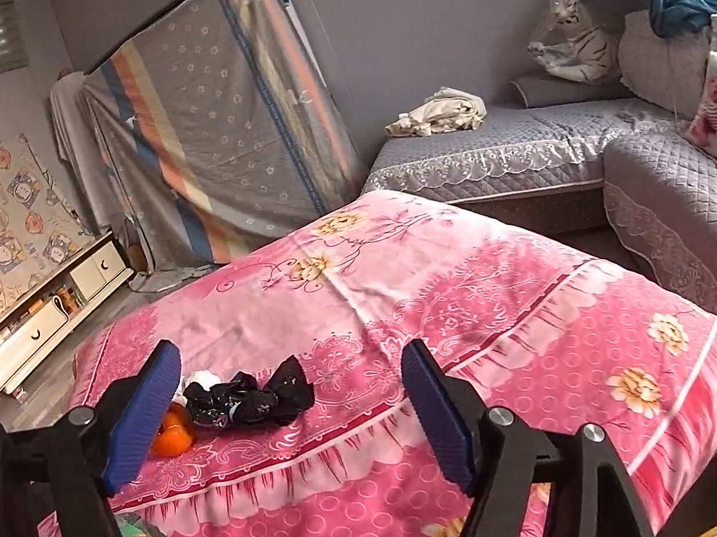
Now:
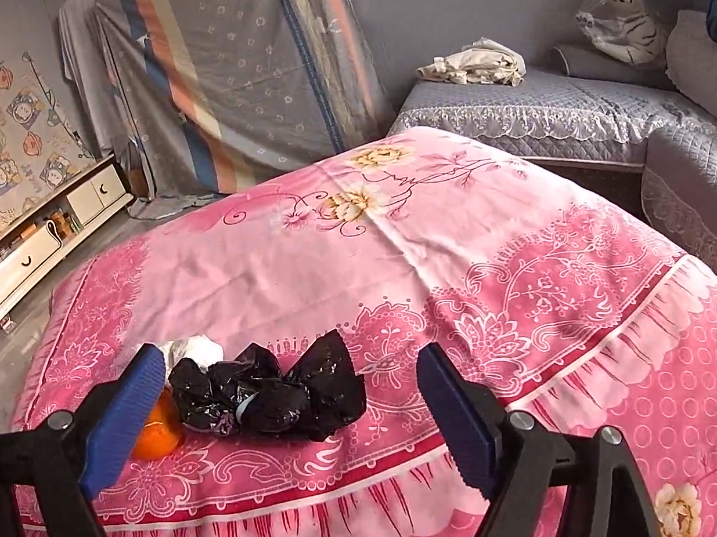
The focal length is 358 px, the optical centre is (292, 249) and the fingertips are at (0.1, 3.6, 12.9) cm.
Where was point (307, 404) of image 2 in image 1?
[275, 403]
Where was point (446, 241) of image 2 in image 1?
[380, 287]
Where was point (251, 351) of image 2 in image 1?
[238, 376]
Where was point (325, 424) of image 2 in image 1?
[286, 414]
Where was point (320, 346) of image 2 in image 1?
[284, 367]
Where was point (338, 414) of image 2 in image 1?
[294, 406]
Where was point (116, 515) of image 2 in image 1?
[148, 496]
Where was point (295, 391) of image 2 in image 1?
[267, 395]
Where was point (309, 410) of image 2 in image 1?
[276, 407]
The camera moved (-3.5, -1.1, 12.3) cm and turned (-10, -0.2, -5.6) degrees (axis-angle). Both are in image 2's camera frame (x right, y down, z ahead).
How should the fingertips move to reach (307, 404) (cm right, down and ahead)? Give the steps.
In image 1: (275, 403)
Lens distortion: small
Corrected for the turn = (275, 403) rotated by (10, 0.2, 5.6) degrees = (266, 331)
Parallax in y = 331 - 404 = -73 px
Pixels from centre = 331 - 249 = 82 px
Depth = (focal length * move down - pixels from centre * move ahead) / parallax = (358 * (-1.1) - 82 * 12.3) / (-73) = (-393.8 - 1008.6) / (-73) = -1402.4 / (-73) = 19.2 cm
Right of the camera: about 0.8 cm
Down from the camera: about 8.9 cm
Offset = (right, down, depth) - fingertips = (0.8, 8.9, 19.2) - (0.1, 3.6, 12.9) = (0.7, 5.3, 6.3) cm
Between the fingers? no
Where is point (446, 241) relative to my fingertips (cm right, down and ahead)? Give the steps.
In image 1: (380, 287)
Lens distortion: too large to triangulate
Estimated depth: about 31.9 cm
Right of the camera: about 14.6 cm
Down from the camera: about -0.7 cm
Offset = (right, down, depth) - fingertips = (14.6, -0.7, 31.9) - (0.1, 3.6, 12.9) = (14.5, -4.3, 19.0) cm
Between the fingers? no
